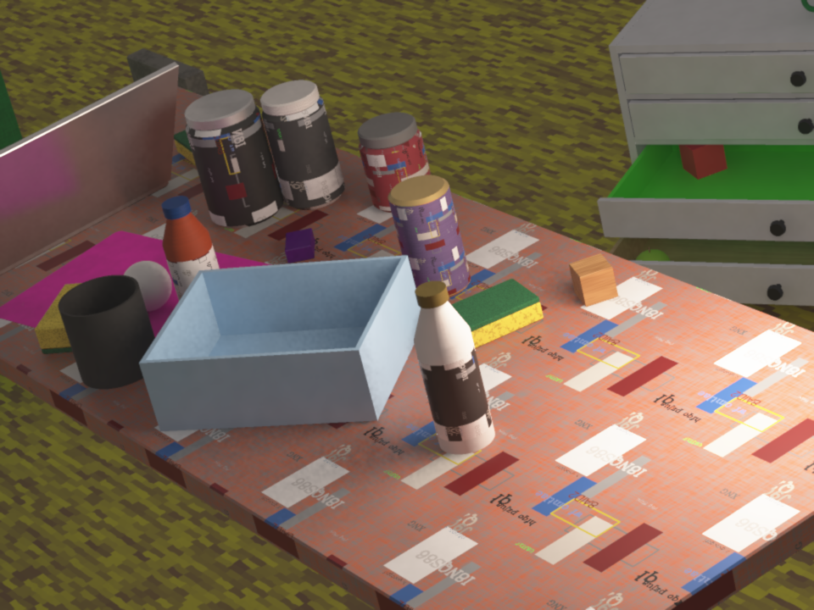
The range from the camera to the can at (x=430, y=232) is 2.62 meters.
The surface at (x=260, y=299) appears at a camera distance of 2.66 meters.
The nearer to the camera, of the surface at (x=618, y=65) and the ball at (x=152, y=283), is the ball at (x=152, y=283).
